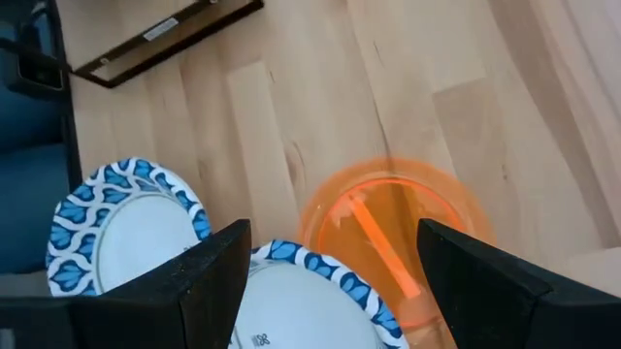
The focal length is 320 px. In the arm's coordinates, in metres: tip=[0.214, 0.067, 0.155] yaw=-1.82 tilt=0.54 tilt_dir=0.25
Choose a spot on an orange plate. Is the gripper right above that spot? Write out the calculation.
Orange plate: pixel (408, 233)
Where the gripper would land: (374, 219)
Offset right in the image ≈ 0.026 m
Offset up in the image ≈ -0.011 m
Image right, in the arm's axes = (cos(yaw), sin(yaw)) = (cos(-1.82), sin(-1.82)) = (-0.247, -0.969)
Image up, in the arm's axes = (-sin(yaw), cos(yaw)) = (0.969, -0.247)
Move = offset right · image right + offset up · image up = 0.026 · (-0.247, -0.969) + (-0.011) · (0.969, -0.247) = (-0.017, -0.022) m
Goal = tip + move = (0.214, 0.067) + (-0.017, -0.022) = (0.197, 0.045) m
Length of the move = √((-0.017)² + (-0.022)²) = 0.028 m
Lined up (within 0.02 m)? 0.028 ≥ 0.02, so no
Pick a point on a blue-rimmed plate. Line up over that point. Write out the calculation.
Blue-rimmed plate: pixel (291, 310)
Where the gripper would land: (374, 219)
Offset right in the image ≈ -0.071 m
Offset up in the image ≈ -0.079 m
Image right, in the arm's axes = (cos(yaw), sin(yaw)) = (cos(-1.82), sin(-1.82)) = (-0.247, -0.969)
Image up, in the arm's axes = (-sin(yaw), cos(yaw)) = (0.969, -0.247)
Move = offset right · image right + offset up · image up = -0.071 · (-0.247, -0.969) + (-0.079) · (0.969, -0.247) = (-0.059, 0.088) m
Goal = tip + move = (0.214, 0.067) + (-0.059, 0.088) = (0.155, 0.155) m
Length of the move = √((-0.059)² + 0.088²) = 0.106 m
Already lined up (within 0.02 m)? 0.106 ≥ 0.02, so no
